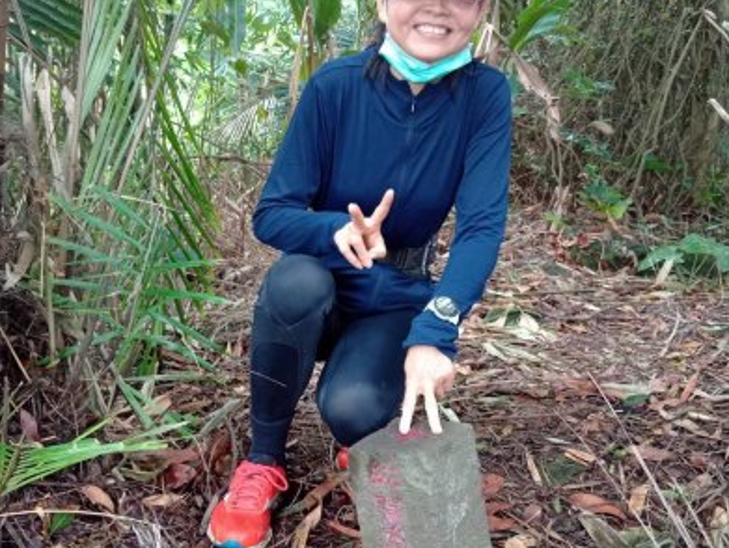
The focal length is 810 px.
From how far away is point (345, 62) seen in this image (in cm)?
146

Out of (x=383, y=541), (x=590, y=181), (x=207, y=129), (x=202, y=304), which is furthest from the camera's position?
(x=590, y=181)

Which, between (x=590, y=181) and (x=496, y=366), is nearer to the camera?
(x=496, y=366)

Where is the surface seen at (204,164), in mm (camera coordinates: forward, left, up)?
(2363, 468, 318)

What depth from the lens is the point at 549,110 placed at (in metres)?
3.11

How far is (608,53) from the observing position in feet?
12.6

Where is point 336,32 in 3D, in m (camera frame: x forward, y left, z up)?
(3.51, 0.12, 1.04)

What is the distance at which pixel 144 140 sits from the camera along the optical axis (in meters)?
1.61

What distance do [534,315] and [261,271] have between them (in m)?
0.88

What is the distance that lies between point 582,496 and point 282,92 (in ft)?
8.19

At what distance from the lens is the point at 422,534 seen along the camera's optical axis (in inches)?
49.5

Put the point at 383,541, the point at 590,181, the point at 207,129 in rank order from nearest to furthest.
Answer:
the point at 383,541
the point at 207,129
the point at 590,181

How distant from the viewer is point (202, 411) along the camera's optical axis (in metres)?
1.77

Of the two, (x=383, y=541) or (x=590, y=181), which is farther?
(x=590, y=181)

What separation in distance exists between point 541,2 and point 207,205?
1777mm

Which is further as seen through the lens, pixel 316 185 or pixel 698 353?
pixel 698 353

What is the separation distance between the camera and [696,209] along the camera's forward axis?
378cm

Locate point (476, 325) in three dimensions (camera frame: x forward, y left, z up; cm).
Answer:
(243, -33, -15)

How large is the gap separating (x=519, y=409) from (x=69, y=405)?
99 centimetres

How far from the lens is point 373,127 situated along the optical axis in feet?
4.72

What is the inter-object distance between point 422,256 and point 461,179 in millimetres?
165

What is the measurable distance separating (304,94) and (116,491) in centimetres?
80

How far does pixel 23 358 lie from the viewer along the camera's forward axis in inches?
59.1
